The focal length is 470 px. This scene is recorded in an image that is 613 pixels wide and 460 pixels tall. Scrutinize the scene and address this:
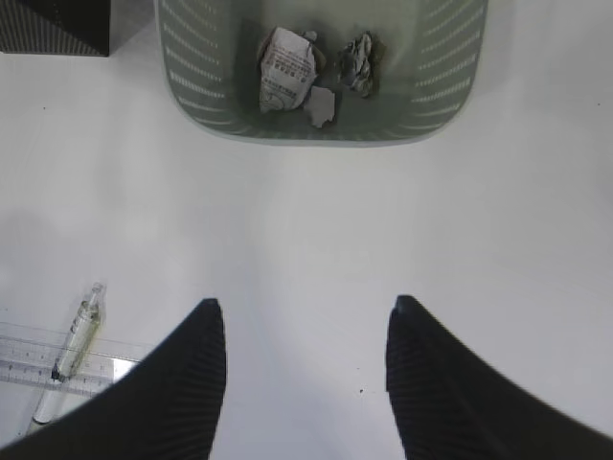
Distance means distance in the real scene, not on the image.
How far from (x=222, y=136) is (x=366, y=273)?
0.146 metres

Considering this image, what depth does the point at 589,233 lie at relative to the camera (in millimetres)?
311

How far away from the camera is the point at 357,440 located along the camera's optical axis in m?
0.320

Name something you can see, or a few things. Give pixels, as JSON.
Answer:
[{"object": "green basket", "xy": [316, 137]}]

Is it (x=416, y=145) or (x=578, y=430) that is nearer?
(x=578, y=430)

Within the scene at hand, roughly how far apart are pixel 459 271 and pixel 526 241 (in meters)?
0.048

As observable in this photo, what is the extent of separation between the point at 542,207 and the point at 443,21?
0.445ft

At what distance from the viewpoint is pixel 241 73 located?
309 mm

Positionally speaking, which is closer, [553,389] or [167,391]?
[167,391]

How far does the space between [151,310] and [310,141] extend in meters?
0.176

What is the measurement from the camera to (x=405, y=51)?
308 mm

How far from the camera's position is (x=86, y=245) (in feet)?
1.038

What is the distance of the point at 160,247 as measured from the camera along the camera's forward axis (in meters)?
0.316

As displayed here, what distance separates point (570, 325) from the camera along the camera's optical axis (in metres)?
0.314

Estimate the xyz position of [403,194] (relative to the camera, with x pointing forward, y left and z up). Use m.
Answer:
(0.312, -0.063, 0.012)

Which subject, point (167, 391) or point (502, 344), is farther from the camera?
point (502, 344)

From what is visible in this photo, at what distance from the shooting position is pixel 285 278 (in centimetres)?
31.5

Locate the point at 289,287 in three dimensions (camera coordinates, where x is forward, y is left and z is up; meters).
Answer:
(0.316, 0.013, -0.050)
